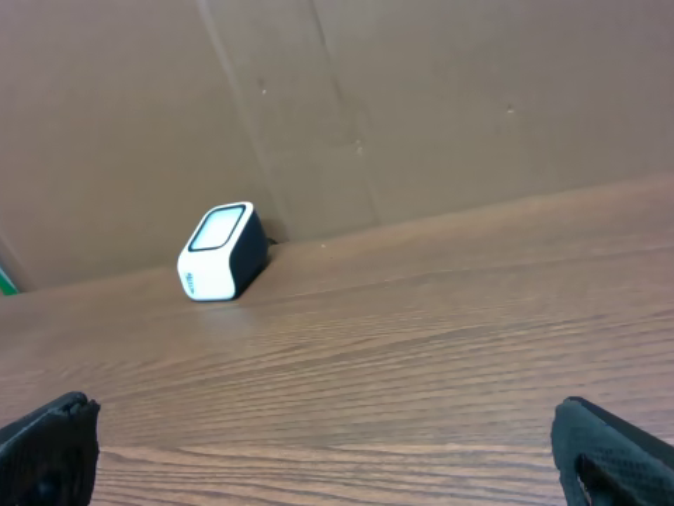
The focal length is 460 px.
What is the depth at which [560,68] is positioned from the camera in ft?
1.662

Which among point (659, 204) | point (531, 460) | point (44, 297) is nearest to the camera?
point (531, 460)

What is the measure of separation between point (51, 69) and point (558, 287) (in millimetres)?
761

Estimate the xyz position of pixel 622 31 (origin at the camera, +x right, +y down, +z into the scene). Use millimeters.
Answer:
(302, -234, 476)

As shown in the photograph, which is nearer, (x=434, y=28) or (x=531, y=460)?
(x=531, y=460)

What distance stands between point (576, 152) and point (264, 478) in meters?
0.494

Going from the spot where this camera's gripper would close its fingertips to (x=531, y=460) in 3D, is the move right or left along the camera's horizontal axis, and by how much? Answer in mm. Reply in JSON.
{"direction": "right", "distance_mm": 117}

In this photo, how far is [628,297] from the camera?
0.368 metres

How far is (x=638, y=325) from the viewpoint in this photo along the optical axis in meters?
0.339

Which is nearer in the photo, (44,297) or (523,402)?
(523,402)

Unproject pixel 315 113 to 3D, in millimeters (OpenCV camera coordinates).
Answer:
(-29, -185, 603)

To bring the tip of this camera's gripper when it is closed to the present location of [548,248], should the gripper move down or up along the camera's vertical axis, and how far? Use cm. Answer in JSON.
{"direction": "up", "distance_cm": 4.0}

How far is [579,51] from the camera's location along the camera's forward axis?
49.4 centimetres

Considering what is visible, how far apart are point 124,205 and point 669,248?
0.771 metres

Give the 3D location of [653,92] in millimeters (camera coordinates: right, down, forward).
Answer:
(348, -177, 496)

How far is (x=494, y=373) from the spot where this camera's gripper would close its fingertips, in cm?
27.8

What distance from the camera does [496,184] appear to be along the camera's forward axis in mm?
589

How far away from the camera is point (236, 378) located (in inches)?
17.17

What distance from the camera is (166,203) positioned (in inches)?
29.61

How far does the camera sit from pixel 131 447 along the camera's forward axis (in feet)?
1.296

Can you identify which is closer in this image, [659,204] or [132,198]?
[659,204]

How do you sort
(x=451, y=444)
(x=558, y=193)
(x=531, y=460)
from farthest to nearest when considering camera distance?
(x=558, y=193) > (x=451, y=444) > (x=531, y=460)

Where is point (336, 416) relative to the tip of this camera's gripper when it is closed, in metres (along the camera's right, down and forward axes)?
(0.000, 0.092, 0.258)

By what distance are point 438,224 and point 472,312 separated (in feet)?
0.679

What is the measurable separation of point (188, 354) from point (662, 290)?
0.456 m

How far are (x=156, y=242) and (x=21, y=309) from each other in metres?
0.293

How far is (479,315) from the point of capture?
0.407 metres
